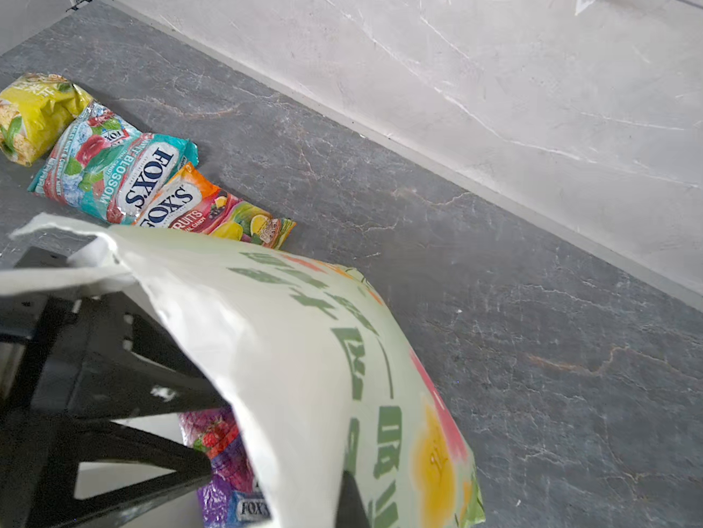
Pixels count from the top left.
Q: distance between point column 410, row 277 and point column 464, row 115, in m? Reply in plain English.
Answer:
The Euclidean distance from point column 410, row 277 to point column 464, row 115 measures 0.198 m.
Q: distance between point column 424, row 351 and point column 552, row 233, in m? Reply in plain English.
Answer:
The Euclidean distance from point column 424, row 351 to point column 552, row 233 measures 0.233 m.
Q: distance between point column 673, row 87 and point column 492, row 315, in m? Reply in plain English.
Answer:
The Euclidean distance from point column 673, row 87 to point column 492, row 315 measures 0.244 m.
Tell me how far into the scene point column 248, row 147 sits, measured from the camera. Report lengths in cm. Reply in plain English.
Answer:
Point column 248, row 147 sits 48.1 cm from the camera.
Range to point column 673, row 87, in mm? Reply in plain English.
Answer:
From where the picture was taken, point column 673, row 87 is about 336 mm away.
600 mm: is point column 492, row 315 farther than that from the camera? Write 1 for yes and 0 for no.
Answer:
0
